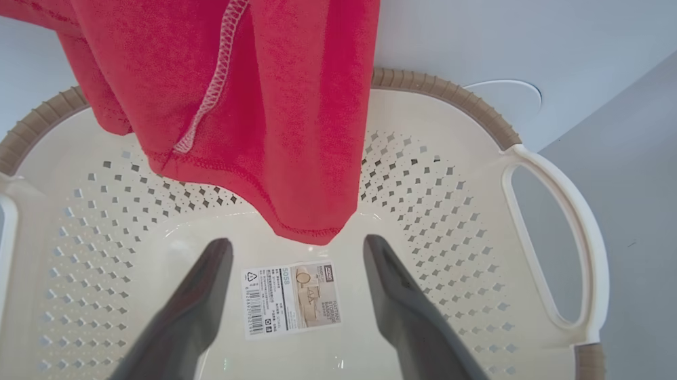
Estimate the camera's range to the spot at pixel (547, 320). Use metres.
Answer:
0.175
how far is it the spot at pixel (547, 320) to the spot at pixel (589, 99)
Use metres.
Answer:
0.169
From where this photo was taken, how far away is the spot at pixel (65, 364), in metres?
Answer:
0.159
Find the distance between the spot at pixel (587, 335) and the camera. Use metres.
Answer:
0.155
